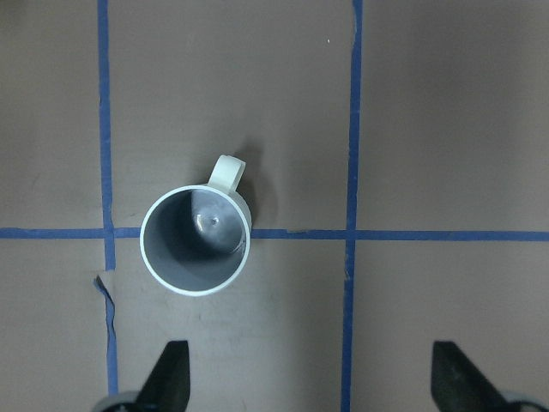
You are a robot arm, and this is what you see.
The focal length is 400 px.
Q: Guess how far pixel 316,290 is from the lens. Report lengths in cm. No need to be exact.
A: The depth is 41 cm.
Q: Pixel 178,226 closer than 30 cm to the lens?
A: no
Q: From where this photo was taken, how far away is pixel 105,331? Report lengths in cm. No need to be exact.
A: About 41 cm from the camera.
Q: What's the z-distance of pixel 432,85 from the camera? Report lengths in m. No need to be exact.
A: About 0.39 m from the camera.
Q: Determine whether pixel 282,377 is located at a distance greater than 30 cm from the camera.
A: yes
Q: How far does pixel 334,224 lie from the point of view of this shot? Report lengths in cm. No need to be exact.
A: Maybe 40 cm.
